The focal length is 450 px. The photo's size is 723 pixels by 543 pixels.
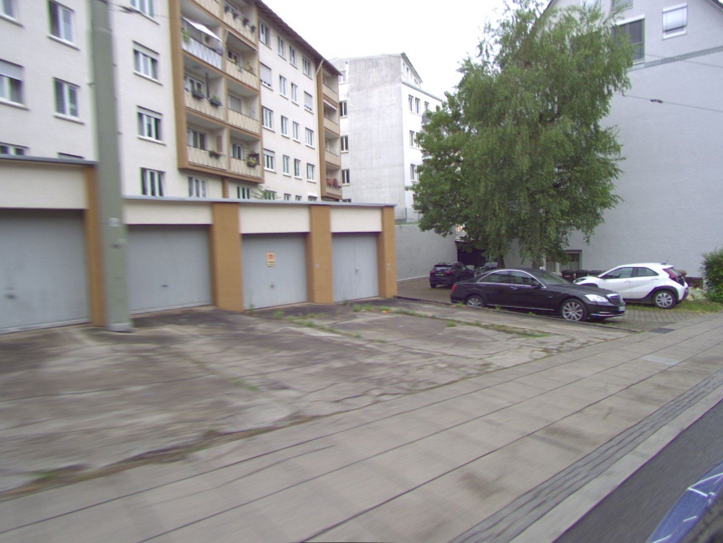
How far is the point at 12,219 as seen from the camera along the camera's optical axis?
771 cm

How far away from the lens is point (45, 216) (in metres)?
8.02

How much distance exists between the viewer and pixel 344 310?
39.1ft

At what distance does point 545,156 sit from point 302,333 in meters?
15.9

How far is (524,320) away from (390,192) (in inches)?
1465

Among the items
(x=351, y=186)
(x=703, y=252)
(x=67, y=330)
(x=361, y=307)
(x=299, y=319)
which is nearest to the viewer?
(x=67, y=330)

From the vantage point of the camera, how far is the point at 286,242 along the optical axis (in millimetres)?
13671

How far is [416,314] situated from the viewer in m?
11.4

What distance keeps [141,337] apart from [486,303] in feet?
33.5

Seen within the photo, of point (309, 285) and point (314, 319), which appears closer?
point (314, 319)

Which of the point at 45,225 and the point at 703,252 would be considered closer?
the point at 45,225

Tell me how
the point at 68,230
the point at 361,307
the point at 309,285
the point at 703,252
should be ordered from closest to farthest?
the point at 68,230
the point at 361,307
the point at 309,285
the point at 703,252

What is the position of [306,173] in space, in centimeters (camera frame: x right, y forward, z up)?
(-444, 3558, 751)

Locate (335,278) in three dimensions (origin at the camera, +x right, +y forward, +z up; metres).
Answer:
(-0.90, 14.95, -0.21)

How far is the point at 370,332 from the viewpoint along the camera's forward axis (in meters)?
8.96

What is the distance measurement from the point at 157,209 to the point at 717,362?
37.7 feet

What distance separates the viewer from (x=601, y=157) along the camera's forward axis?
782 inches

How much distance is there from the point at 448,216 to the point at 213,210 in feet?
45.2

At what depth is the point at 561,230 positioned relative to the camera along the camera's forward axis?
22154 mm

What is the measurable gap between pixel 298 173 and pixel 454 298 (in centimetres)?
2289

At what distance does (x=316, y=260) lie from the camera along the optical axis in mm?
13920

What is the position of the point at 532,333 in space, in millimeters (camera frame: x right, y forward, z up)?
(3441, 9201, -1194)

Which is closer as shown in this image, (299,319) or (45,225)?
(45,225)
